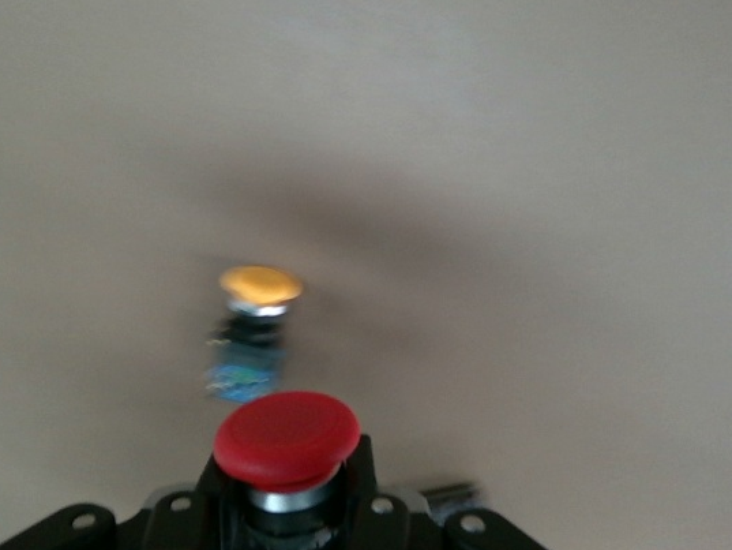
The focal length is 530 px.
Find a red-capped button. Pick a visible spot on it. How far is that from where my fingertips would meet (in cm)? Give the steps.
Where the fingertips would meet: at (298, 467), depth ~ 16.4 cm
Red-capped button: at (282, 442), depth ~ 14.0 cm
Ahead = object depth - fingertip depth = 14.0 - 16.4 = -2.4 cm
Right of the fingertips ~ -0.3 cm
Down from the fingertips ~ -1.5 cm
Distance = sqrt(ahead**2 + right**2 + down**2) = sqrt((-2.4)**2 + (-0.3)**2 + (-1.5)**2) = 2.8 cm
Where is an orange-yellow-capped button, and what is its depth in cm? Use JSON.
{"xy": [255, 285], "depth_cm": 29.8}
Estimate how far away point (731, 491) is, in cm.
34.7
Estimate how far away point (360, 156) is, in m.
0.303
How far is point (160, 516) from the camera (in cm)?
11.3
